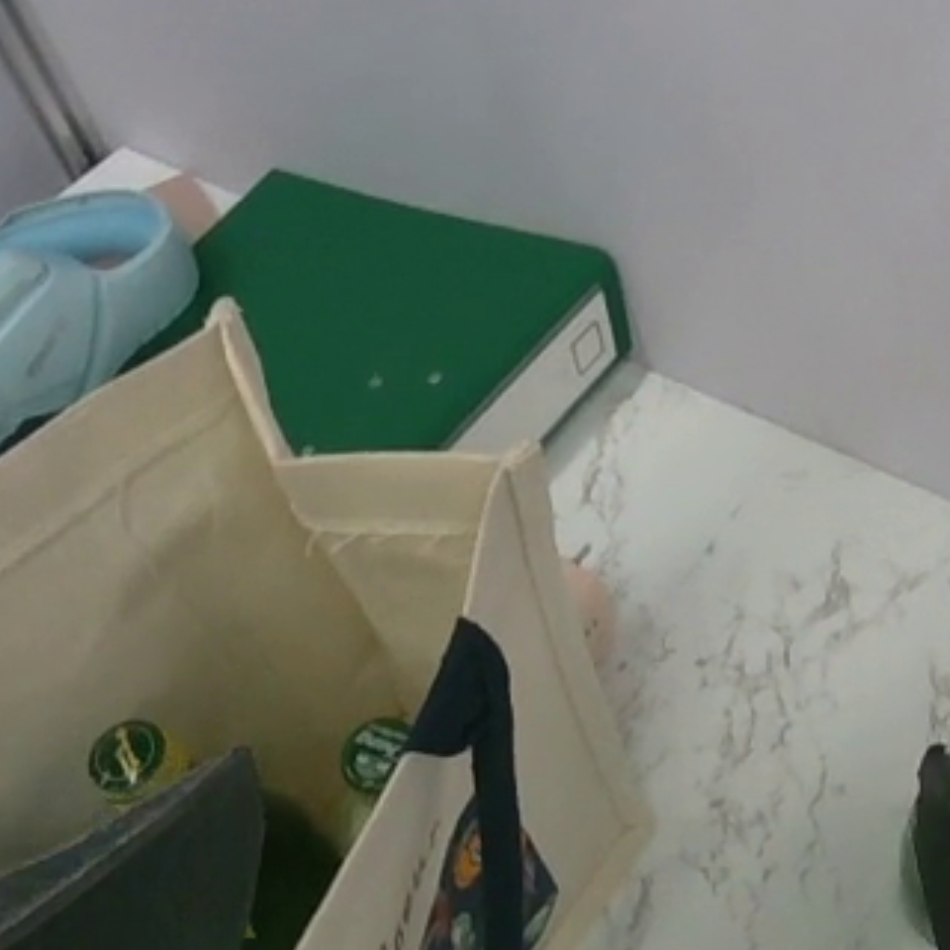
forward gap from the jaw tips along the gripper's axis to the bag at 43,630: 15.8 cm.
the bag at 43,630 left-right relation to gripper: Left.
